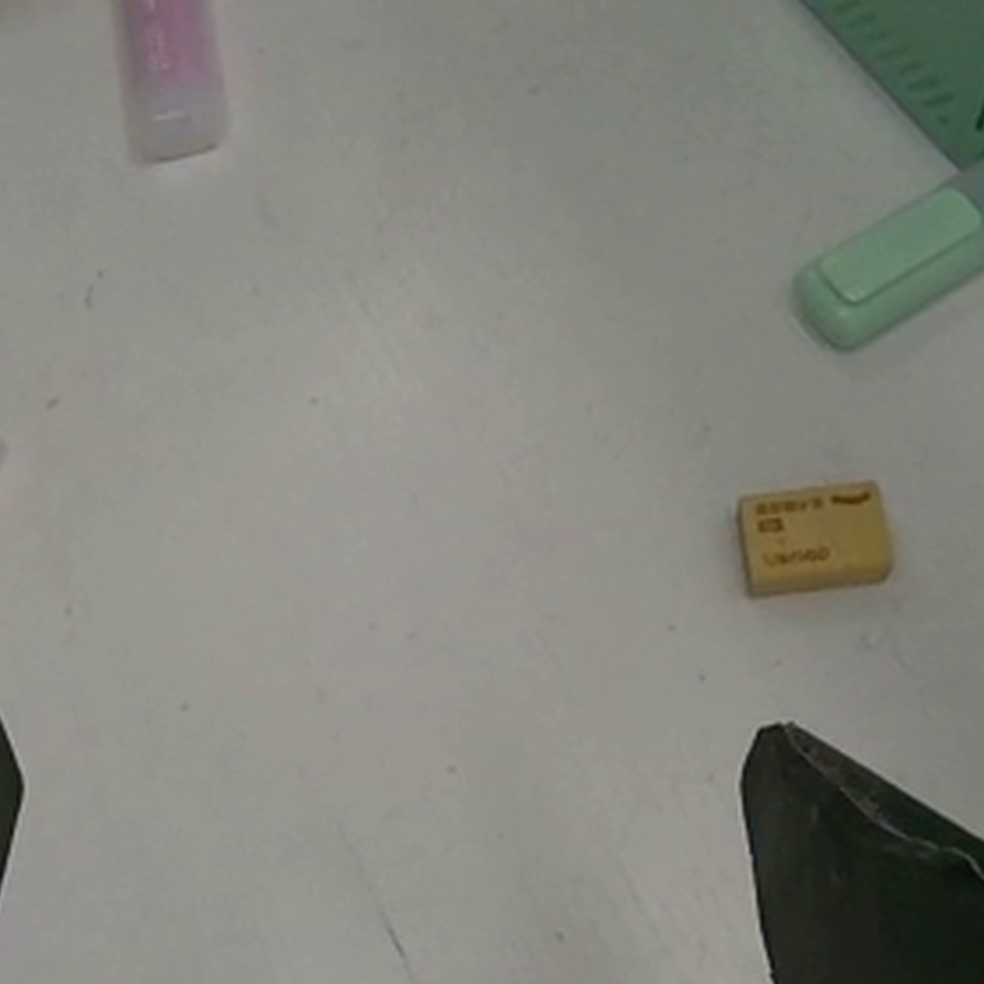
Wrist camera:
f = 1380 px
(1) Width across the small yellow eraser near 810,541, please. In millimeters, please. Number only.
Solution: 23
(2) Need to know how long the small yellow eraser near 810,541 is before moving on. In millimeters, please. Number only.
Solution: 33
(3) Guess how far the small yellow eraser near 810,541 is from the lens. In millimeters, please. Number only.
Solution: 316
